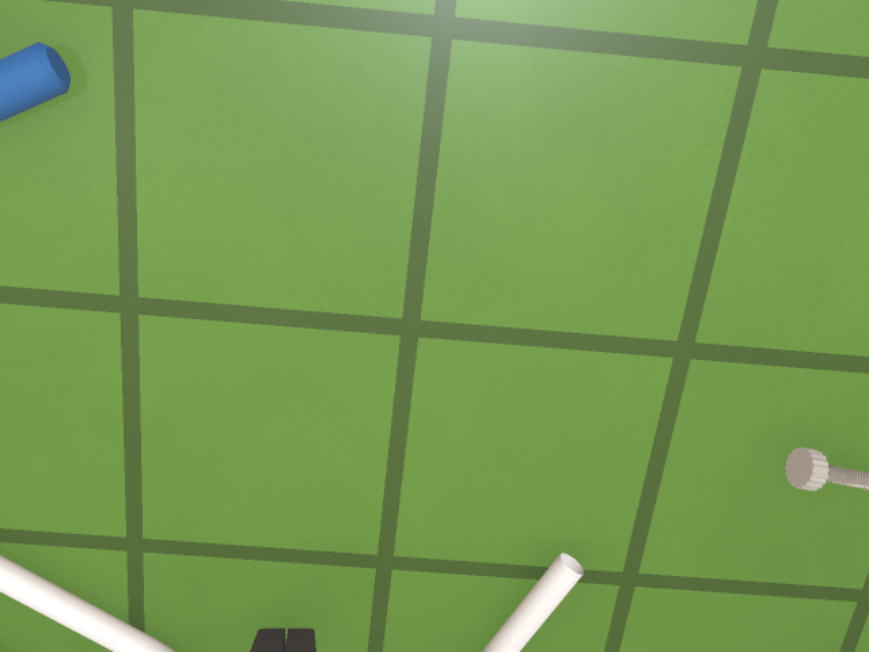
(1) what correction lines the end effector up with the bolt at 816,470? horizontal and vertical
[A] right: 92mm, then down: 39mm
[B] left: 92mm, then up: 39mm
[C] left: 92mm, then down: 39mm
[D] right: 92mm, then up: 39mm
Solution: [D]
